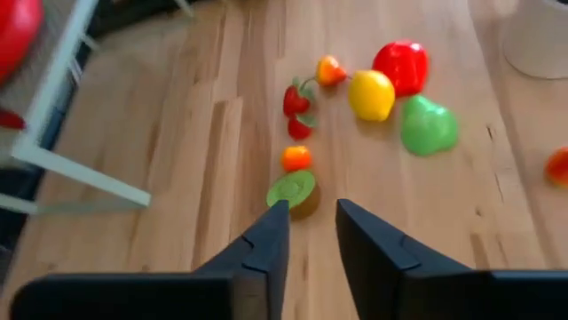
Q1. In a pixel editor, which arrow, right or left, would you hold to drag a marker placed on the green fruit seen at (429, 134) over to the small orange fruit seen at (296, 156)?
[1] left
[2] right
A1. 1

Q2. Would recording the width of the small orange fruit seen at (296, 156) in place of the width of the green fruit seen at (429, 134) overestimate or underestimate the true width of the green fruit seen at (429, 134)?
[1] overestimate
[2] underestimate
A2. 2

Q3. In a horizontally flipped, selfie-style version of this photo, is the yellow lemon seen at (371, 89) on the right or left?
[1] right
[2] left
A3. 2

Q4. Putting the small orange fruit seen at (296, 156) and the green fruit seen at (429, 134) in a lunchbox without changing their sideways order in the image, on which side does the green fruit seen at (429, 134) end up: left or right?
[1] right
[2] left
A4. 1

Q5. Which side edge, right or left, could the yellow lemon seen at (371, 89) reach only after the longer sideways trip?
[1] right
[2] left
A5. 2

